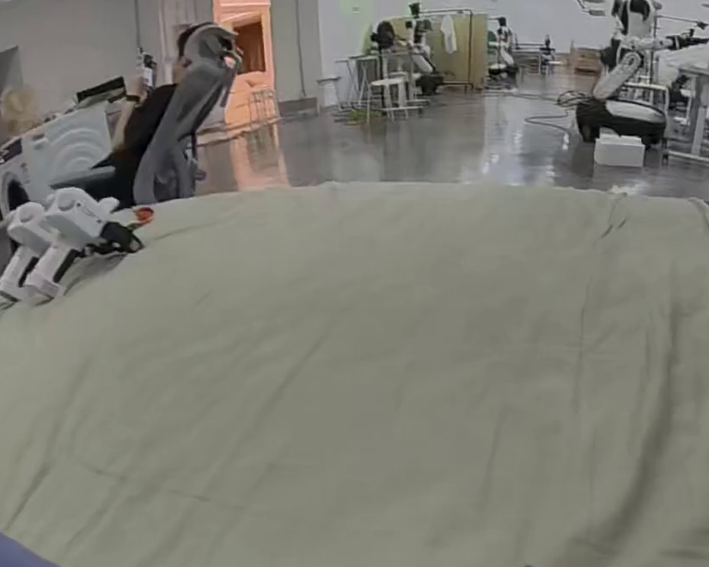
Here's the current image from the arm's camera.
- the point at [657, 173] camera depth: 2781 mm
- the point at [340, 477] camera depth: 330 mm
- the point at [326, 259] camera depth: 691 mm
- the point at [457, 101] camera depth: 5947 mm
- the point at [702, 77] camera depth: 2998 mm
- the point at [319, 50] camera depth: 6413 mm
